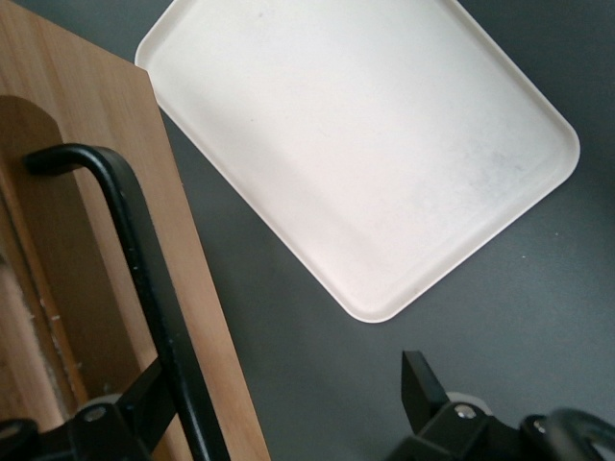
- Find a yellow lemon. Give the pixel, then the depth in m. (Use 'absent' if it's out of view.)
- absent
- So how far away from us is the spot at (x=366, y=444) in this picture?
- 0.420 m
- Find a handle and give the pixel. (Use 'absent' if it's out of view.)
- (x=145, y=260)
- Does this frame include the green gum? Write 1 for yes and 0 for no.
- 0
